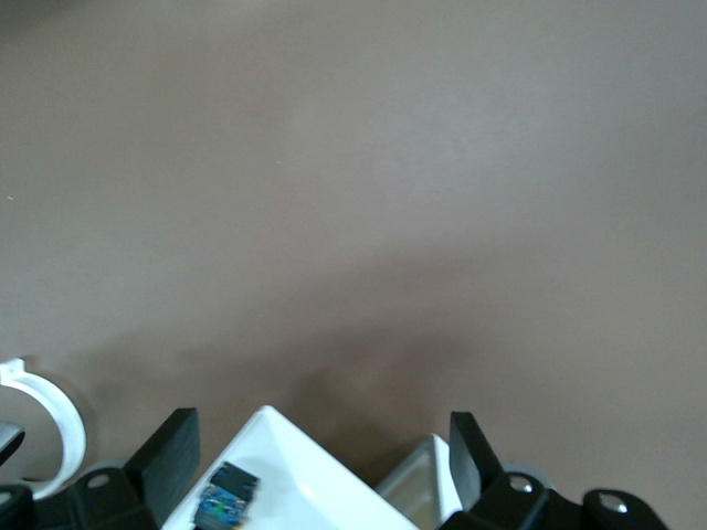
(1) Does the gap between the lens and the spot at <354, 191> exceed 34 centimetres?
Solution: yes
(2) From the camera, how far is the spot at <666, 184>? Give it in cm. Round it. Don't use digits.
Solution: forty centimetres
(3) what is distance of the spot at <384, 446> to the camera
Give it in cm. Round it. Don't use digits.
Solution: forty-eight centimetres
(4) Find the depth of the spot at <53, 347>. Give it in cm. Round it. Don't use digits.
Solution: fifty-two centimetres
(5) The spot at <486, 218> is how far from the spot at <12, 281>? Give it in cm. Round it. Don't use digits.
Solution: fifty-six centimetres
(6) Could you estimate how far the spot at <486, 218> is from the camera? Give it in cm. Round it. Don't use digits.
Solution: forty-three centimetres
